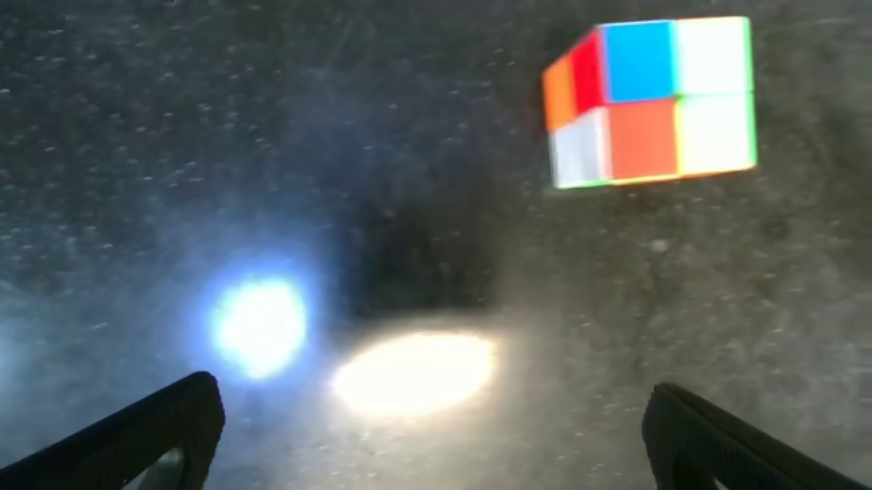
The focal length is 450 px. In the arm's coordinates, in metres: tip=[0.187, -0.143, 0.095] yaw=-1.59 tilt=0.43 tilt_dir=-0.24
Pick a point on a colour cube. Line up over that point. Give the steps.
Colour cube: at (649, 86)
Going straight down, the gripper lands at: (415, 303)
Offset right in the picture ≈ 0.069 m
Offset up in the picture ≈ 0.080 m
Picture right, in the arm's axes = (cos(yaw), sin(yaw)) = (cos(-1.59), sin(-1.59)) = (-0.019, -1.000)
Picture up, in the arm's axes = (-sin(yaw), cos(yaw)) = (1.000, -0.019)
Move = offset right * picture right + offset up * picture up = 0.069 * (-0.019, -1.000) + 0.080 * (1.000, -0.019) = (0.079, -0.071) m
New position = tip + move = (0.187, -0.143) + (0.079, -0.071) = (0.266, -0.214) m
Length of the move = sqrt(0.079^2 + (-0.071)^2) = 0.106 m
Lined up before moving (within 0.02 m)? 0.106 >= 0.02, so no
